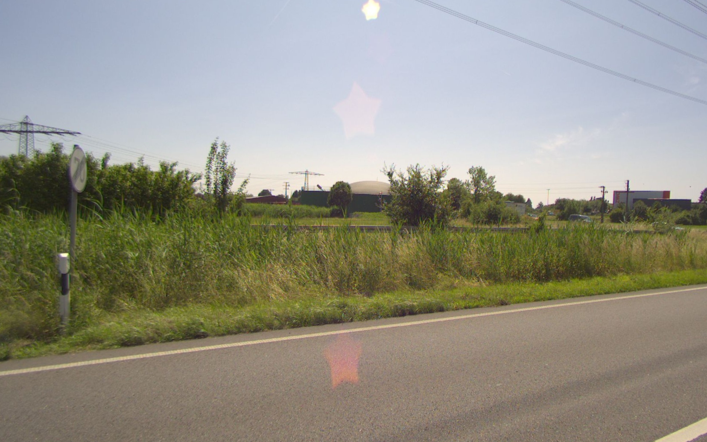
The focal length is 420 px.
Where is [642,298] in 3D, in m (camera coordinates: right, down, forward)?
(6.18, 1.59, 8.76)

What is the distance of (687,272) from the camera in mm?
12308

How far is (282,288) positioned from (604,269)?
10680mm

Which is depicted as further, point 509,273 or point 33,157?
point 33,157

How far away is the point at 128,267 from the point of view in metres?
7.56

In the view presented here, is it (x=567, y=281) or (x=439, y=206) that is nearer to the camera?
(x=567, y=281)

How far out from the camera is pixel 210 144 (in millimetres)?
15476

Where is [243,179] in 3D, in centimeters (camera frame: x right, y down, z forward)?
(-413, -153, 1608)

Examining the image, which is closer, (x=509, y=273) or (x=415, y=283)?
(x=415, y=283)

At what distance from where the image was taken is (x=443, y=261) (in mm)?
11195

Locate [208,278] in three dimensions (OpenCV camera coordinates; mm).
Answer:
(-2960, 1123, 8706)

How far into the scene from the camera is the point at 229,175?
16.4 meters

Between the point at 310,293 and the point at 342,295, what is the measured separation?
648mm

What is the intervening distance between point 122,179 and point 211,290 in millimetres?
8635

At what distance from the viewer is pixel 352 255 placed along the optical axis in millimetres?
9877

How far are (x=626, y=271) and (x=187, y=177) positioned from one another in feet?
49.5

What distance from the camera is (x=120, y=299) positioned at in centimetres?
748

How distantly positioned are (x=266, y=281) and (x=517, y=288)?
17.7 feet

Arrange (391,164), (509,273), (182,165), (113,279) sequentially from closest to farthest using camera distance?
1. (113,279)
2. (509,273)
3. (182,165)
4. (391,164)

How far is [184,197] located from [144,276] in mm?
7605

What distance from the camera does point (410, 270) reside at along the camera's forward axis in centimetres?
977

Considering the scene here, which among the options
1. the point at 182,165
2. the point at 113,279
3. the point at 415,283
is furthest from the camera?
the point at 182,165

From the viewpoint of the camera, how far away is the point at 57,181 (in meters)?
13.2
